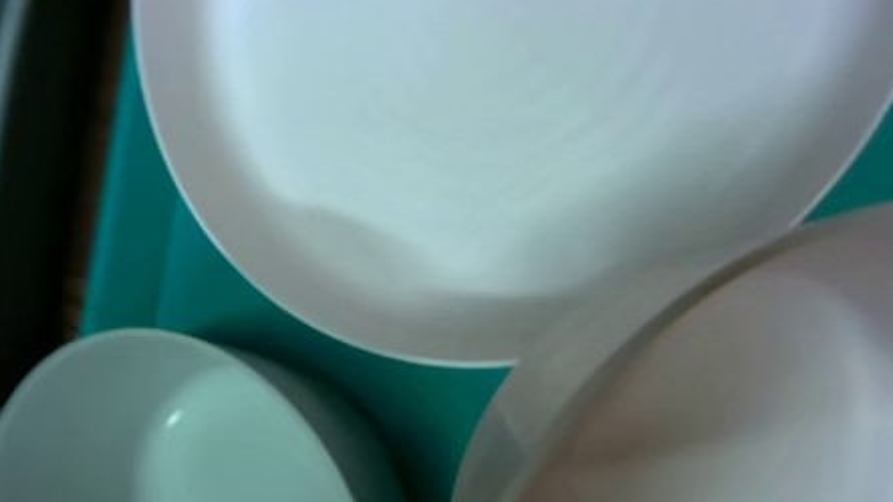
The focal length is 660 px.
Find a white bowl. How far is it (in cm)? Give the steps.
Position in the image: (452, 150)
Edge pixels: (174, 176), (835, 176)
Apparent size = 835 - 174 = 661 px
Physical size ≈ 15.7 cm
Distance = focal length · physical size / apparent size = 660 · 15.7 / 661 = 15.7 cm
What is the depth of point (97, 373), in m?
0.172
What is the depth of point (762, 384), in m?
0.122
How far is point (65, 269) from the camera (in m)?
0.221
